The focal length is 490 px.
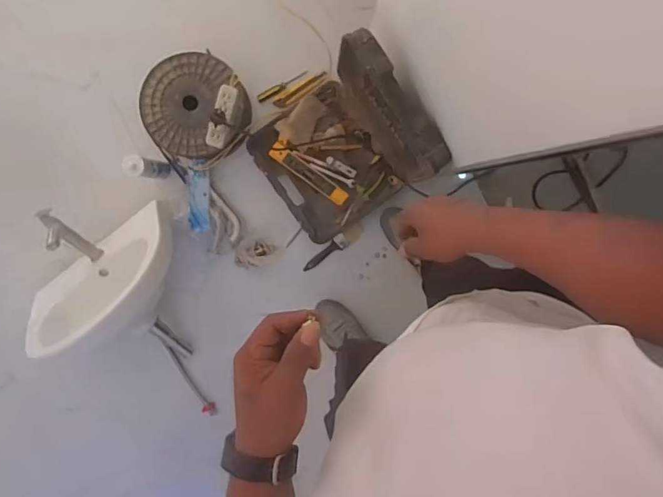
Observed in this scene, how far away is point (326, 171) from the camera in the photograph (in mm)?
1280

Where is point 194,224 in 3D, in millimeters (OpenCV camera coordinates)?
(-365, -64, 1296)

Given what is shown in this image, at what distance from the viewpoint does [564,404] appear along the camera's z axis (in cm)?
26.3

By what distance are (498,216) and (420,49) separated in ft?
1.853

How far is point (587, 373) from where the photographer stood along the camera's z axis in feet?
0.867

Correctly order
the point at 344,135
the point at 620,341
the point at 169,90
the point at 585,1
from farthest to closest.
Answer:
1. the point at 344,135
2. the point at 169,90
3. the point at 585,1
4. the point at 620,341

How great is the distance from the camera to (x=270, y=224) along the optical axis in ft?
4.327

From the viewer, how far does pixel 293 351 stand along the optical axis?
0.424m

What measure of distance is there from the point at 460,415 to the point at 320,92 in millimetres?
1094

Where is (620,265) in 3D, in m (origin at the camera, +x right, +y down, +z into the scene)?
(0.240, 0.014, 0.403)

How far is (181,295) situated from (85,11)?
31.88 inches

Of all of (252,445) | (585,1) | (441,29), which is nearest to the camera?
(252,445)

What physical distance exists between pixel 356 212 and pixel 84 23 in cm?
90.0

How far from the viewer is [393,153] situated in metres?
1.279

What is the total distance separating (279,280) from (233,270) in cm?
12.9

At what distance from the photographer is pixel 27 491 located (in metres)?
1.707

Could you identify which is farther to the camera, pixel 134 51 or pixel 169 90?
pixel 134 51

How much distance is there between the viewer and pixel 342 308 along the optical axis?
134.7cm

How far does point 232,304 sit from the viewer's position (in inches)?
53.93

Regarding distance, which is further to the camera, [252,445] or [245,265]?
[245,265]

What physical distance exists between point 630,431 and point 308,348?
0.842 feet

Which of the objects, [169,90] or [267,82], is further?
[267,82]

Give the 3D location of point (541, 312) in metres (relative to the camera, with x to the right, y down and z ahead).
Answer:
(0.241, 0.074, 0.560)
